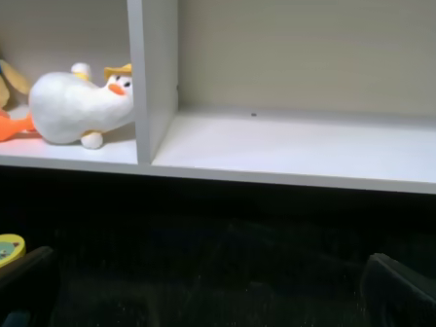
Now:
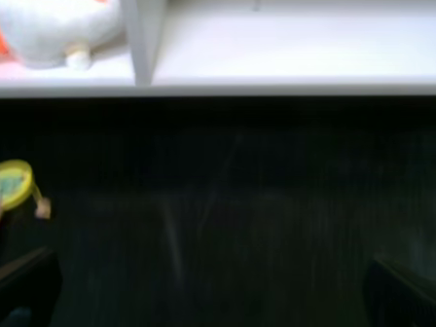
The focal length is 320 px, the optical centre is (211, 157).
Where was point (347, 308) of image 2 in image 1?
out of view
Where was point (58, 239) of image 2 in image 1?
hidden
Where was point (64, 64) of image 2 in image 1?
[79, 143]
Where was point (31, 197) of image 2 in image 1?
hidden
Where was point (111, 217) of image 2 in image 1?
[91, 292]
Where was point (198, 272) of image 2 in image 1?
out of view
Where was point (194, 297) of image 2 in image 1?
out of view
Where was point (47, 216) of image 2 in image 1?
hidden
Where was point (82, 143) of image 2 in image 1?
[80, 220]
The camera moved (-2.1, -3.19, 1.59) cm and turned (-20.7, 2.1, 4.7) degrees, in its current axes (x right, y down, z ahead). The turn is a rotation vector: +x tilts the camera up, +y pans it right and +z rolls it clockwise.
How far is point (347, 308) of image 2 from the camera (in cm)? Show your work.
In image 1: out of view, so can't triangulate
Estimated depth: about 22.9 cm
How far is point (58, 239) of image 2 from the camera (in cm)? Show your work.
In image 1: hidden, so can't triangulate
Estimated depth: about 27.2 cm
